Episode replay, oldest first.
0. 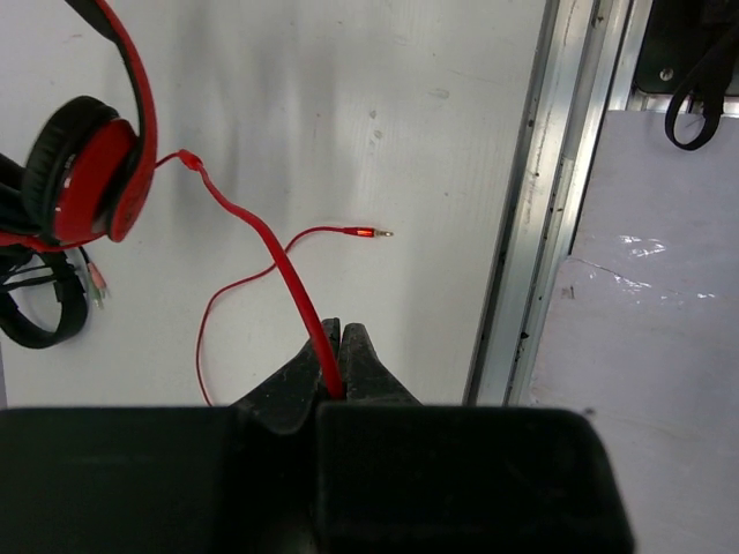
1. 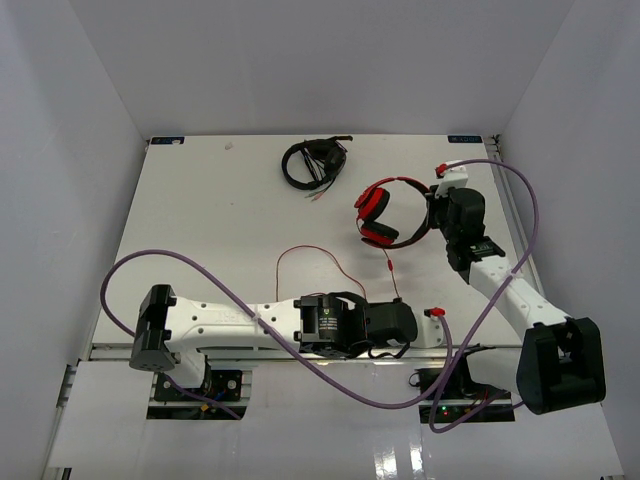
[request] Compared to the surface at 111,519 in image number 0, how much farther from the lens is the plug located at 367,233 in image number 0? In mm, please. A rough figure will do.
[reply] approximately 319 millimeters
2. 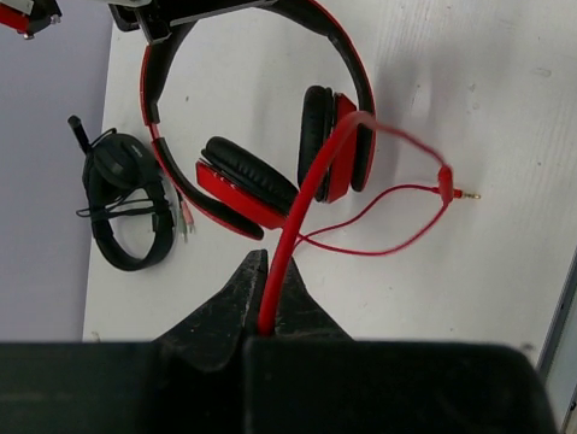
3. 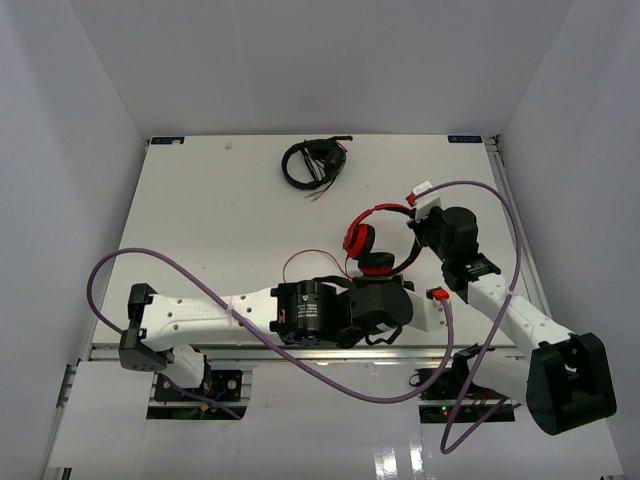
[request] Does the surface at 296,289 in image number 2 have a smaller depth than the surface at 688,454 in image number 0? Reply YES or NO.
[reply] YES
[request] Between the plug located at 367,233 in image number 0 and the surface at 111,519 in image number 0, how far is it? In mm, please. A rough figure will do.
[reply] approximately 325 millimeters
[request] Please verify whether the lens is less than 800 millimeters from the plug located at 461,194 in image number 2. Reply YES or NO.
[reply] YES
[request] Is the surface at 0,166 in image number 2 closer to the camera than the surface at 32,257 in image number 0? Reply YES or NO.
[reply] NO
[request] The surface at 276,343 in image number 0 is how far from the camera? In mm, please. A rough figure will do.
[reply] approximately 421 millimeters
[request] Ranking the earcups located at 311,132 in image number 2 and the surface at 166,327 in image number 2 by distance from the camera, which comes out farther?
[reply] the surface at 166,327 in image number 2
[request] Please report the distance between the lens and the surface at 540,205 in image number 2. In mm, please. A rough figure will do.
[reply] approximately 355 millimeters
